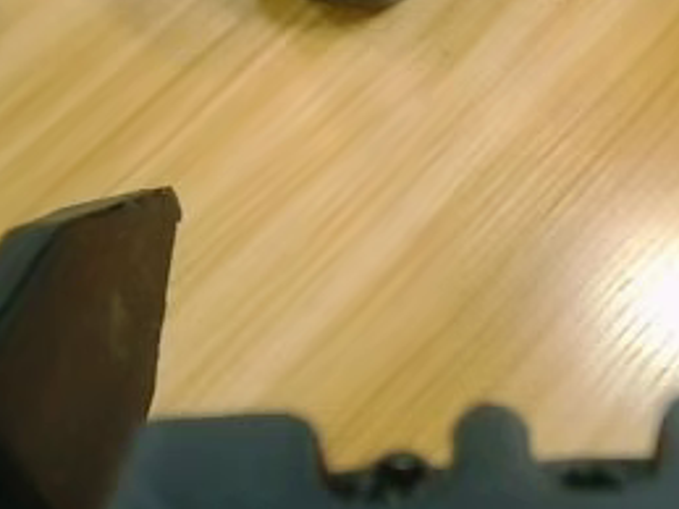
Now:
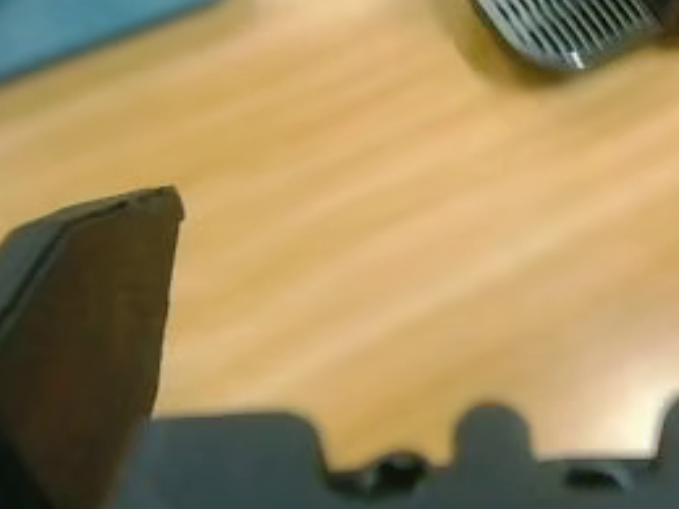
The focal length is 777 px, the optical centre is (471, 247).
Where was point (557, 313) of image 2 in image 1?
[455, 288]
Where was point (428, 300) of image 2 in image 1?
[300, 324]
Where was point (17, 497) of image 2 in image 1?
on the gripper
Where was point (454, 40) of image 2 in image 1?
out of view
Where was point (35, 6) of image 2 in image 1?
out of view
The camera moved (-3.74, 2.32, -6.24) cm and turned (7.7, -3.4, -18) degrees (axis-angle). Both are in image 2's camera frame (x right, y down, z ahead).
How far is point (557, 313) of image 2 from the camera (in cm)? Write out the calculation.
Match in image 1: (455, 288)
Lens distortion: small
Corrected for the turn = (455, 288) rotated by (-7.7, 3.4, 18) degrees = (472, 393)
Disparity in x = 472 - 557 = -85 px
Pixels from centre = 472 - 471 = 1 px
Depth = (focal length * move right - pixels from centre * move ahead) / disparity = (777 * (-3.74) - 1 * (-6.24)) / (-85) = (-2905.98 - (-6.24)) / (-85) = -2899.74 / (-85) = 34.1 cm
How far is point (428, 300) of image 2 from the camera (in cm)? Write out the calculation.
Match in image 1: (300, 324)
Lens distortion: small
Corrected for the turn = (300, 324) rotated by (-7.7, 3.4, 18) degrees = (313, 378)
Disparity in x = 313 - 428 = -115 px
Pixels from centre = 313 - 471 = -158 px
Depth = (focal length * move right - pixels from centre * move ahead) / disparity = (777 * (-3.74) - (-158) * (-6.24)) / (-115) = (-2905.98 - 985.92) / (-115) = -3891.9 / (-115) = 33.8 cm
